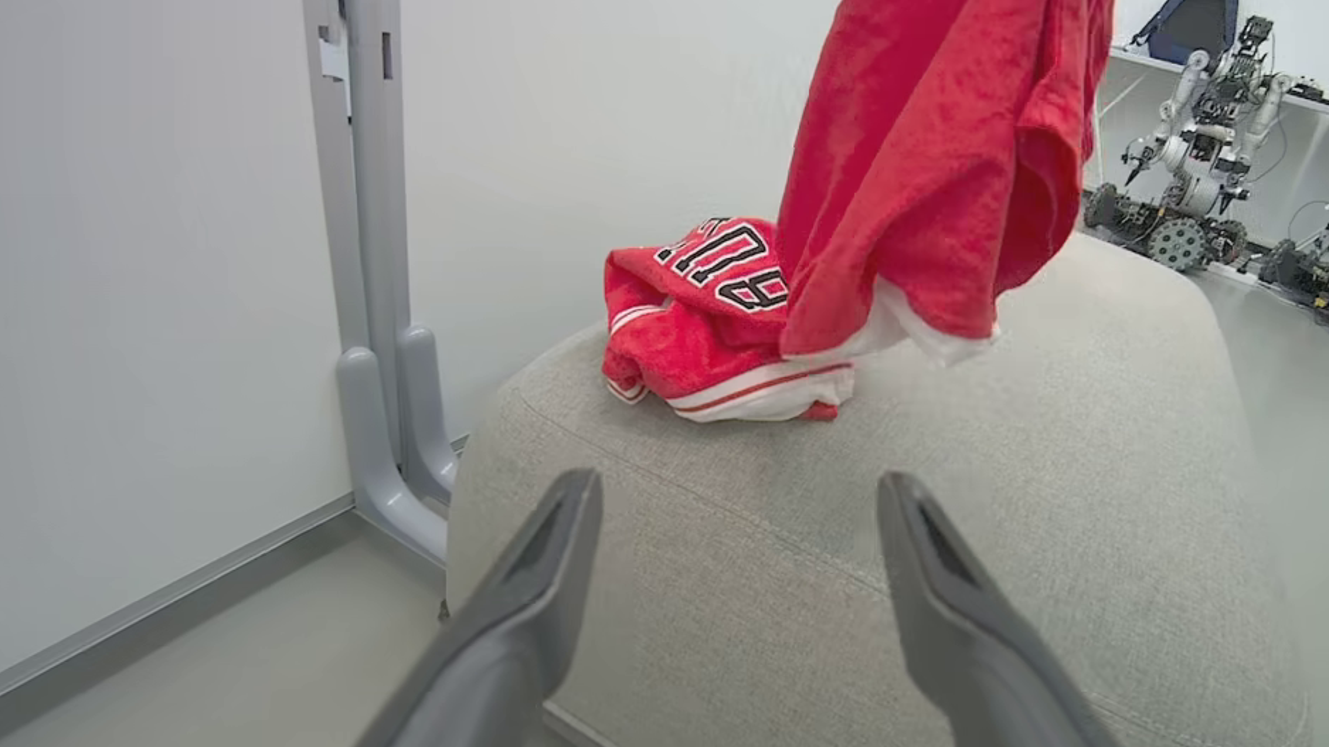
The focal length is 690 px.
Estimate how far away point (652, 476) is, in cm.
42.2
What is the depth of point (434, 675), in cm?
7.1
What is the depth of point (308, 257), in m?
0.573
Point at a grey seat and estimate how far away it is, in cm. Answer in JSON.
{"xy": [740, 693], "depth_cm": 40.2}
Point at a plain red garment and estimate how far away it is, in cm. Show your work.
Position in the image: (696, 294)
Endpoints: (725, 218), (729, 418)
Size in pixels = √((729 - 725)² + (418 - 218)²) = 200 px
Real size ≈ 12.8 cm
Distance = focal length × real size / size in pixels = 690 × 12.8 / 200 = 44.2 cm
